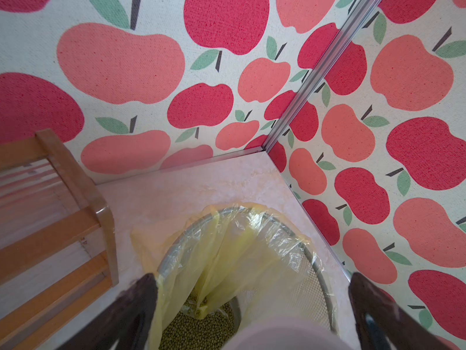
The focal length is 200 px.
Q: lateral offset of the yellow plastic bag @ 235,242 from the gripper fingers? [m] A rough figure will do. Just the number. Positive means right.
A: -0.03
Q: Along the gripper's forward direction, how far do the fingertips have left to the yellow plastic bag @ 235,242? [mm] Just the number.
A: 147
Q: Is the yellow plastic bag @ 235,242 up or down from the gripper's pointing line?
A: down
